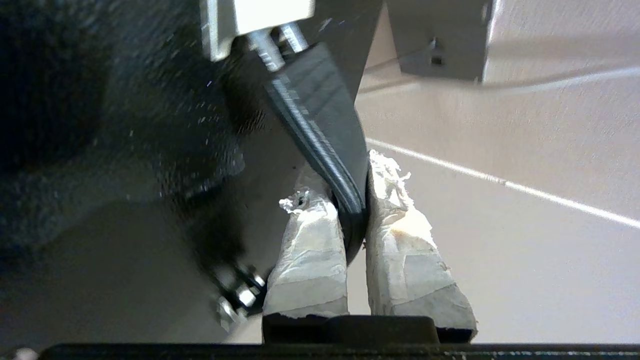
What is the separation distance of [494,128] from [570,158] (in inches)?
2.86

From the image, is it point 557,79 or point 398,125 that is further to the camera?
point 398,125

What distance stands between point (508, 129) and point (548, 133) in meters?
0.034

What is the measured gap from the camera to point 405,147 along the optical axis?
0.455m

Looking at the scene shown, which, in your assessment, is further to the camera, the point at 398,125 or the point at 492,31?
the point at 398,125

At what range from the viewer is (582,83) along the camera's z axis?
0.227 m

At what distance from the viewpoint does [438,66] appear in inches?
11.30

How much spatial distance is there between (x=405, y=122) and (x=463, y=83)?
0.372 ft

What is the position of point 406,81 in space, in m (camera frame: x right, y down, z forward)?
(0.087, -0.102, 0.330)

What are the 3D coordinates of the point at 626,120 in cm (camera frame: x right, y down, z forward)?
(22.5, -4.4, 23.5)

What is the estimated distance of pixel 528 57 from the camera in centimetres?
23.3

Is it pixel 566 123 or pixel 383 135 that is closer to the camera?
pixel 566 123

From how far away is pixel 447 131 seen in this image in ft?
1.207

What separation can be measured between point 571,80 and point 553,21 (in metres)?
0.053

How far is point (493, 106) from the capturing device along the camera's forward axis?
0.973 feet

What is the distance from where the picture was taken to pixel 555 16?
198 mm

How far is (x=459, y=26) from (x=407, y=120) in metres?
0.160

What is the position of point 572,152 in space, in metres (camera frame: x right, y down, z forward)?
(0.231, -0.025, 0.293)

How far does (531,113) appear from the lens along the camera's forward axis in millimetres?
278

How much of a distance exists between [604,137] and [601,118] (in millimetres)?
24

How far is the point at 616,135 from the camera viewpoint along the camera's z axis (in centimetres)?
25.0
